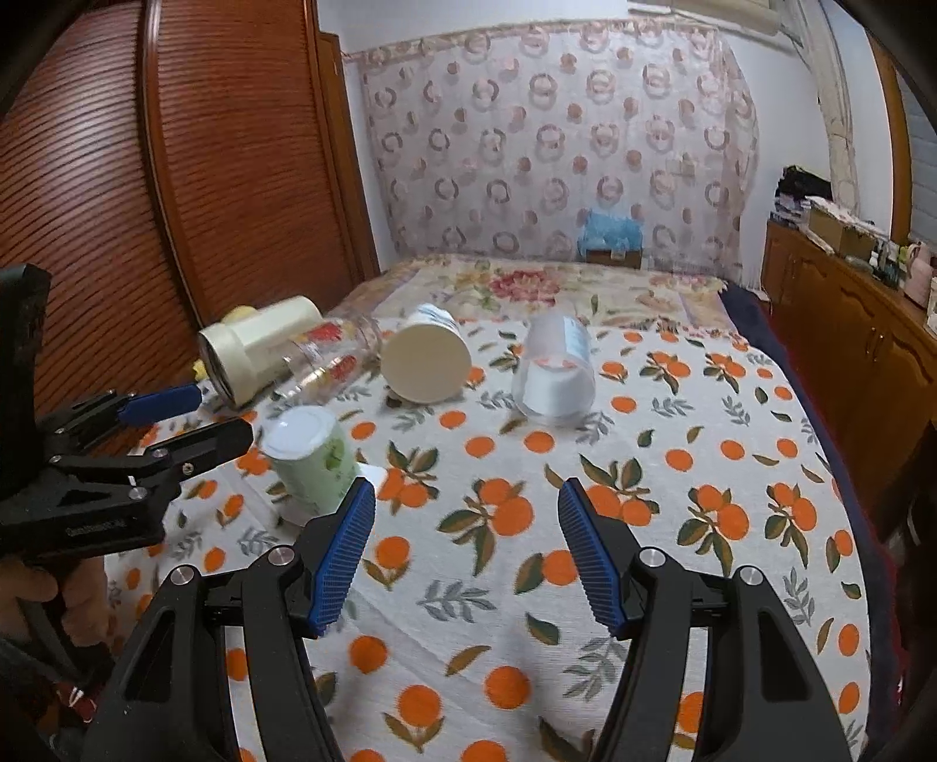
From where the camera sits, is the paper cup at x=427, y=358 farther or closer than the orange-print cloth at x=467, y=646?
farther
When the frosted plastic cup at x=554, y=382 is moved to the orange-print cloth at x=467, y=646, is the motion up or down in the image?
down
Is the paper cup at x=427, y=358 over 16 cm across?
no
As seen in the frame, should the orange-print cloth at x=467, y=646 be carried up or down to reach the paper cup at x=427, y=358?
up
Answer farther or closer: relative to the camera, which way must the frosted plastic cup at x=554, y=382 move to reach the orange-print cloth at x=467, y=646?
closer
